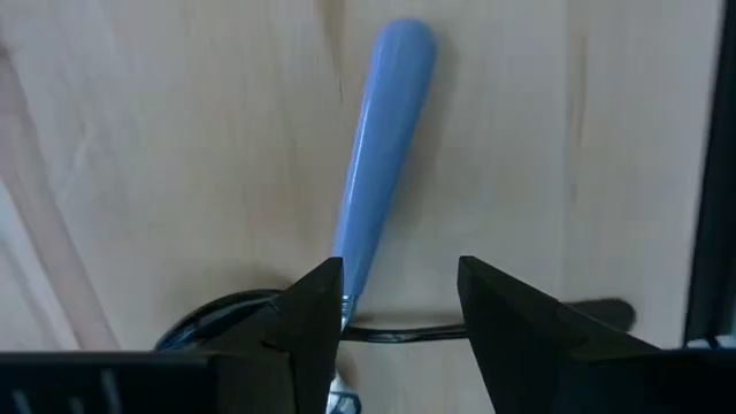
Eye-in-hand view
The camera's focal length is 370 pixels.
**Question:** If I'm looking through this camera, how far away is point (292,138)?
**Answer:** Point (292,138) sits about 11.1 centimetres away.

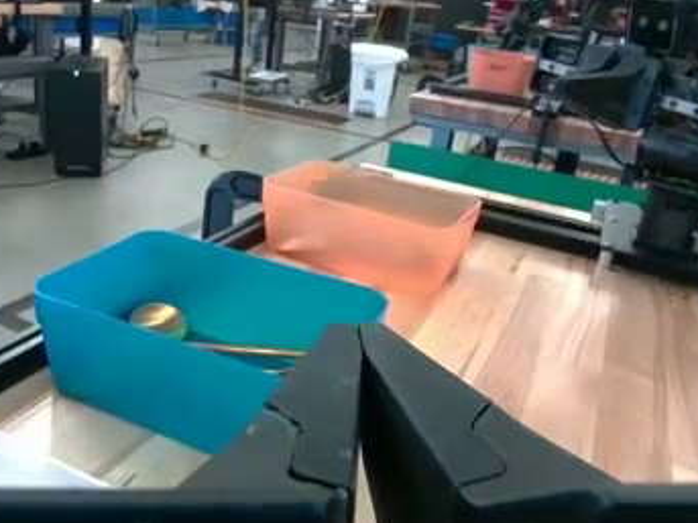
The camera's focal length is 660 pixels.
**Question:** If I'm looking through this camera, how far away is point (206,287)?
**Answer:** Point (206,287) sits about 46.5 centimetres away.

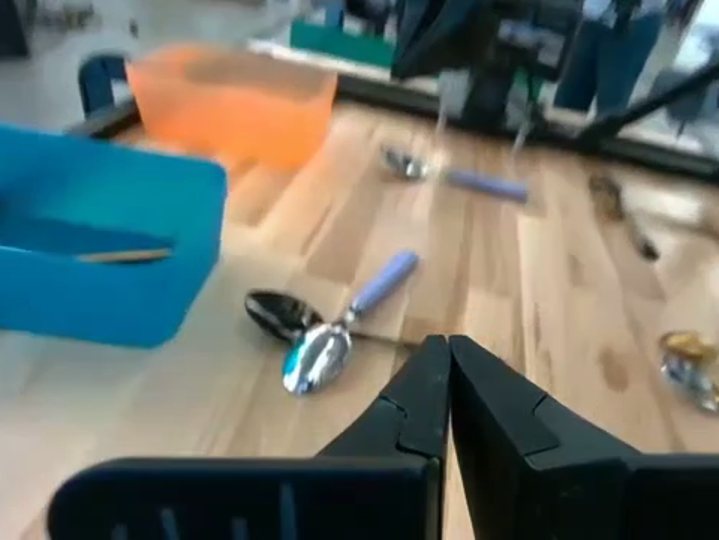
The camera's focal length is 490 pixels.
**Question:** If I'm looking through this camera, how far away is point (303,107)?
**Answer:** Point (303,107) sits about 46.9 centimetres away.

